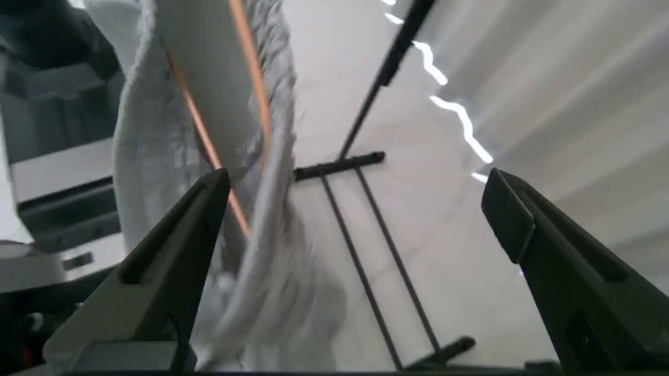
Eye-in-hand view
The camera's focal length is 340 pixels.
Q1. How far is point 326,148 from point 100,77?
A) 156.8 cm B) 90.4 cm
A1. B) 90.4 cm

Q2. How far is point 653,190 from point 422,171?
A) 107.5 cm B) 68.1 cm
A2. B) 68.1 cm

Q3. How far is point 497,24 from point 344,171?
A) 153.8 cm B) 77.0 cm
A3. B) 77.0 cm

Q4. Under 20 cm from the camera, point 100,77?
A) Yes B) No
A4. B) No

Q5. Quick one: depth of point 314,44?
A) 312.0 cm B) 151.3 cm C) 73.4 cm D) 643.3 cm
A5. B) 151.3 cm

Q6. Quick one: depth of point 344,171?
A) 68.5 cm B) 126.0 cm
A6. B) 126.0 cm

